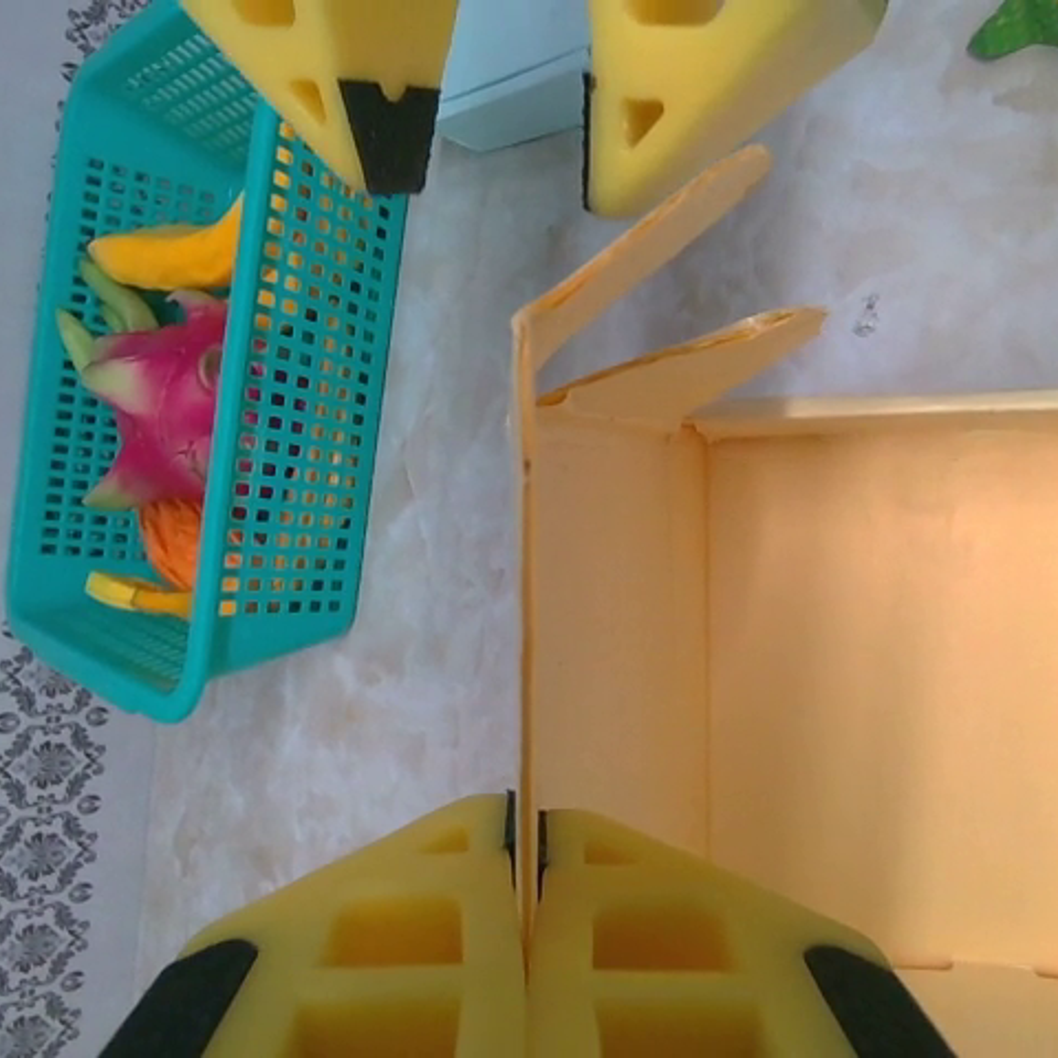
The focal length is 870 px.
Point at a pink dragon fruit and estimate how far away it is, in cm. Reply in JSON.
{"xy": [155, 375], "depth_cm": 42.2}
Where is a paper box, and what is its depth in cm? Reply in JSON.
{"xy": [876, 651], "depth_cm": 22.0}
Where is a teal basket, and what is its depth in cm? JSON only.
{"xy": [166, 133], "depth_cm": 54.3}
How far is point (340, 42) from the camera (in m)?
0.109
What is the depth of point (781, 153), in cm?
30.9
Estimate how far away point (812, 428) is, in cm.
20.9
